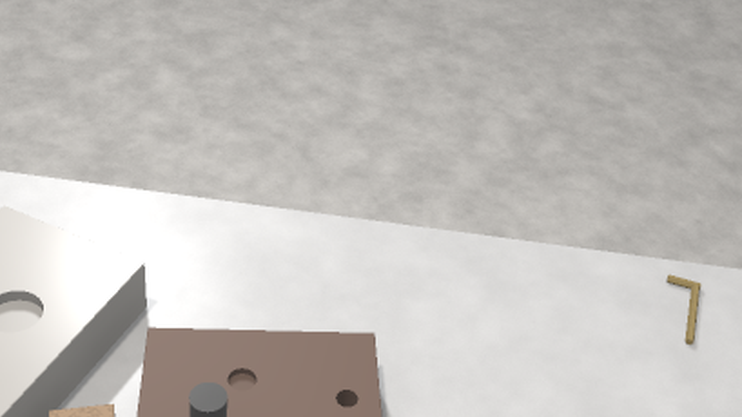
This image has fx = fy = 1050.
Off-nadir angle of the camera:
49 deg
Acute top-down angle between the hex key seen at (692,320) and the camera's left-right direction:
73 deg
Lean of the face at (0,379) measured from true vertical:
90 deg
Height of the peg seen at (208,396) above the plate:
4 centimetres
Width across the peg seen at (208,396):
2 centimetres
